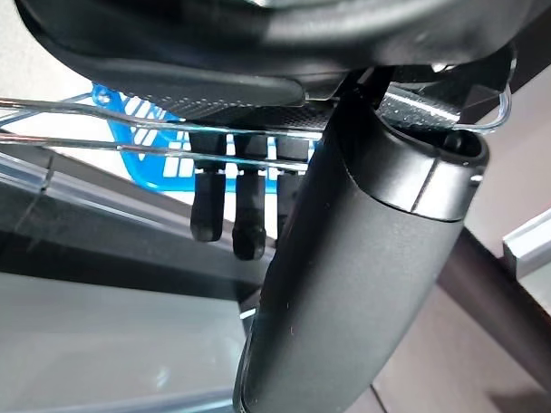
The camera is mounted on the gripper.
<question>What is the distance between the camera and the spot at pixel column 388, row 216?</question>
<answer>Estimated at 0.071 metres.</answer>
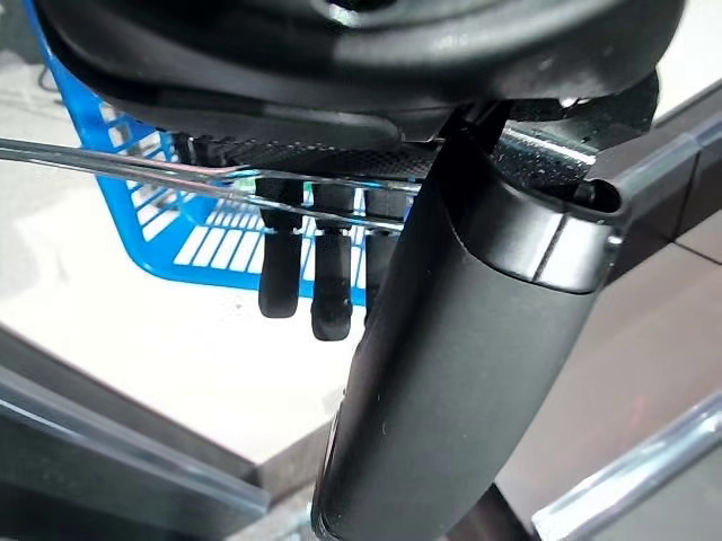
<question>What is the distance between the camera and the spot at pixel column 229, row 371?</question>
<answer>Estimated at 0.826 metres.</answer>
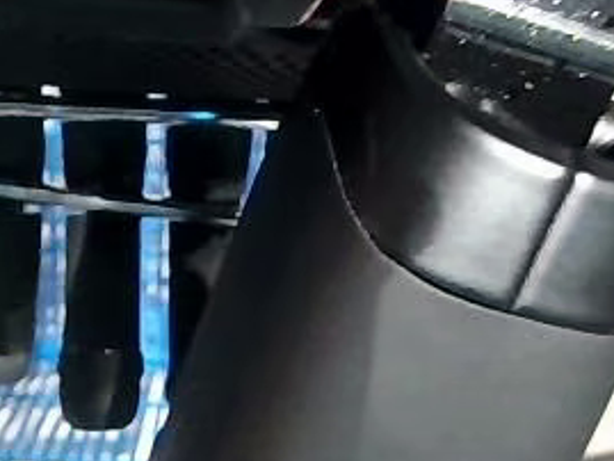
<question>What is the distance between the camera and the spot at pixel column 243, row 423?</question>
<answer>Estimated at 0.068 metres.</answer>
